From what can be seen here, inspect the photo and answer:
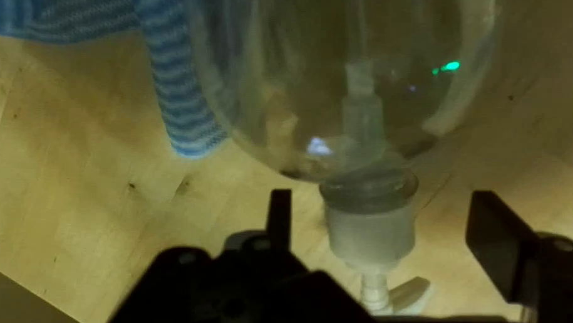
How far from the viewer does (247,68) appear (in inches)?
5.22

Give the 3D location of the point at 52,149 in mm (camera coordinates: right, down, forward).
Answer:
(-119, -6, 235)

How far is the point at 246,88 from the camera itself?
13.5 cm

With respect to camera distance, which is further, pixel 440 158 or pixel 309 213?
pixel 309 213

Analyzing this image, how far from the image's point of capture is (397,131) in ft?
0.463

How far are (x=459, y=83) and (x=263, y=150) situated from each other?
0.212 ft

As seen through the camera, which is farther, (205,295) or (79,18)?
(79,18)

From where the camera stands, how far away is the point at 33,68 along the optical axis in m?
0.223

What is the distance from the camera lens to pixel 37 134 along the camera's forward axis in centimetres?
23.4

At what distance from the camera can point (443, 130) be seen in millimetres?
153

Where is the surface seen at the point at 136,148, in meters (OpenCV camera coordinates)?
(-0.073, -0.006, 0.225)

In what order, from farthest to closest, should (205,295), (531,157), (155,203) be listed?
1. (155,203)
2. (531,157)
3. (205,295)

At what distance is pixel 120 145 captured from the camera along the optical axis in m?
0.226

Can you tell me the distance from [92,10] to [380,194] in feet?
0.467

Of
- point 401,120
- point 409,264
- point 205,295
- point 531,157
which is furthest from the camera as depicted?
point 409,264

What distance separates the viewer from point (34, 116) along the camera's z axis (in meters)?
0.232

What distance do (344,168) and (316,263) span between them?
0.303 ft

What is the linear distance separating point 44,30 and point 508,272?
0.667 ft

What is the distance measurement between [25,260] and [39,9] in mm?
159

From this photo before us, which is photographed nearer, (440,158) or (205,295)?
(205,295)

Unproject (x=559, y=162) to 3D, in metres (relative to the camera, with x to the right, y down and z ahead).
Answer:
(0.110, 0.001, 0.183)

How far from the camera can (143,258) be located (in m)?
0.245
